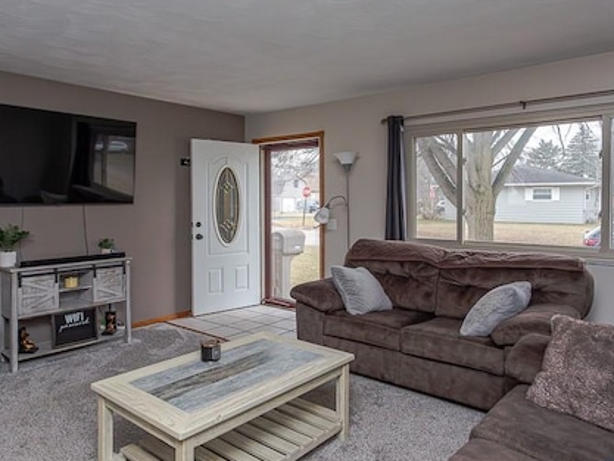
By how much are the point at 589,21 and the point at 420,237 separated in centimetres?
226

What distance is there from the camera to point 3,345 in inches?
149

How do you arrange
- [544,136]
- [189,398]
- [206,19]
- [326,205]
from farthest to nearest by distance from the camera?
[326,205]
[544,136]
[206,19]
[189,398]

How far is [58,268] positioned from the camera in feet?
12.5

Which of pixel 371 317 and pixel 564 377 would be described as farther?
pixel 371 317

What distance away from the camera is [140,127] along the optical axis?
482 cm

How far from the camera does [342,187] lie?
528 cm

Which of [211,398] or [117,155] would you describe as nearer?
[211,398]

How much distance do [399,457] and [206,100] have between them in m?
3.92

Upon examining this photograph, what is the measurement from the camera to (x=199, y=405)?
1.96 meters

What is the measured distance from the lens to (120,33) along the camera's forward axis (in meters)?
2.96

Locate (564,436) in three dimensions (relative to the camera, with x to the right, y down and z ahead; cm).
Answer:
(93, 75, 186)

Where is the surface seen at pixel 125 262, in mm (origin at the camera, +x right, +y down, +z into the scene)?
(-1669, 297, 4311)

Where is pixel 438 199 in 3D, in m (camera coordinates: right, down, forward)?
(1.23, -0.30, 4.70)

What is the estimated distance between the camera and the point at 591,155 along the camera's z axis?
393cm

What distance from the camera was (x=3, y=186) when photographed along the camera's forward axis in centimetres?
374

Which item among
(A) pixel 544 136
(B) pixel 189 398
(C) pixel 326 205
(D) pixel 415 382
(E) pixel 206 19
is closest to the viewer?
(B) pixel 189 398

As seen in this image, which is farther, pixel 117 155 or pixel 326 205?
pixel 326 205

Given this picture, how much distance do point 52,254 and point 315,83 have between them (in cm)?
284

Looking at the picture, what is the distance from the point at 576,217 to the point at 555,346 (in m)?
2.11

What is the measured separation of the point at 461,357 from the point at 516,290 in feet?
1.78

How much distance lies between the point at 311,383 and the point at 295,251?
3.81 metres

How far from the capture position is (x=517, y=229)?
428 centimetres
